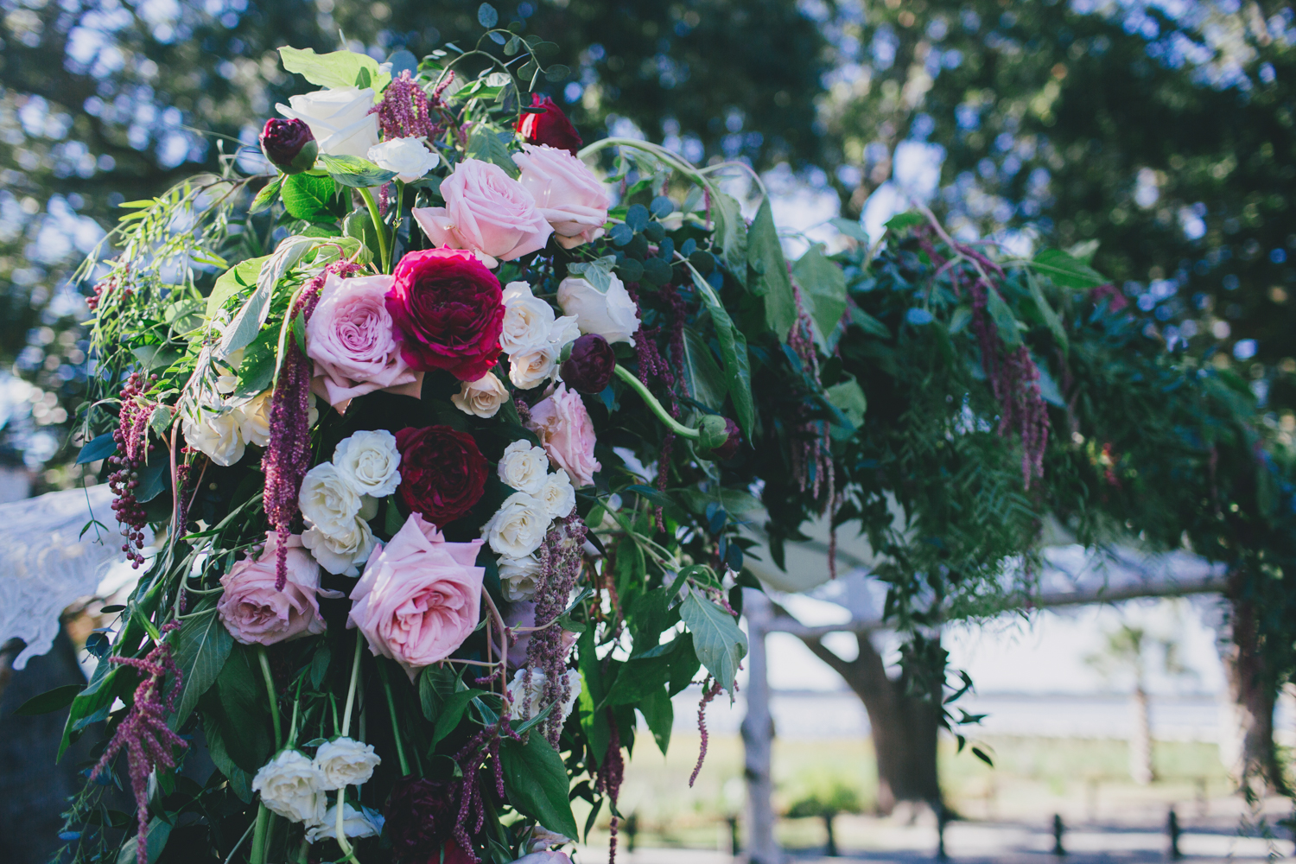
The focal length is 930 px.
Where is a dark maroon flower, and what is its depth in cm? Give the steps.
Pixel: (447, 313)
Edge pixels: (422, 250), (474, 380)
Size in pixels = √((474 − 422)² + (380 − 250)²) = 140 px
True size ≈ 9.1 cm
Distance from the camera = focal length × true size / size in pixels = 930 × 9.1 / 140 = 60.5 cm
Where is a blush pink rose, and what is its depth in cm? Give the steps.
Pixel: (417, 596)
Edge pixels: (391, 658), (443, 536)
Size in pixels = √((443 − 391)² + (658 − 536)²) = 133 px
True size ≈ 8.2 cm
Distance from the camera = focal length × true size / size in pixels = 930 × 8.2 / 133 = 57.3 cm
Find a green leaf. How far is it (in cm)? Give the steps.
Pixel: (731, 358)
Edge pixels: (705, 280), (751, 439)
Size in pixels = √((751 − 705)² + (439 − 280)²) = 166 px
True size ≈ 13.3 cm
Distance from the camera = focal length × true size / size in pixels = 930 × 13.3 / 166 = 74.5 cm
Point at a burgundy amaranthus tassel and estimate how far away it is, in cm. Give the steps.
Pixel: (292, 425)
Edge pixels: (276, 588), (326, 267)
Size in pixels = √((326 − 276)² + (588 − 267)²) = 325 px
True size ≈ 20.0 cm
Distance from the camera = focal length × true size / size in pixels = 930 × 20.0 / 325 = 57.2 cm
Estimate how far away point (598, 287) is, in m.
0.699
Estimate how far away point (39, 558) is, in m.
1.100
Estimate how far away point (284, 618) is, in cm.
58.9
